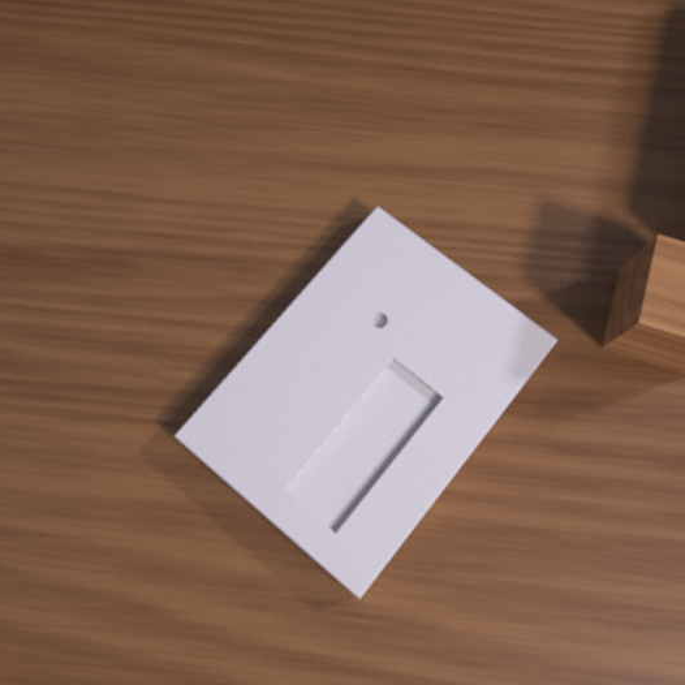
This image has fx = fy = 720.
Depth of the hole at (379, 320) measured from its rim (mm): 3
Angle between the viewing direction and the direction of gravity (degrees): 15
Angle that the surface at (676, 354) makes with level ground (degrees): 90
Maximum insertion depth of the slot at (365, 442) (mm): 3
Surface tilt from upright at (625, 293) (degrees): 0
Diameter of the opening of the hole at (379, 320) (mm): 7
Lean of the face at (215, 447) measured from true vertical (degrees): 90
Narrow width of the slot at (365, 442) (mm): 26
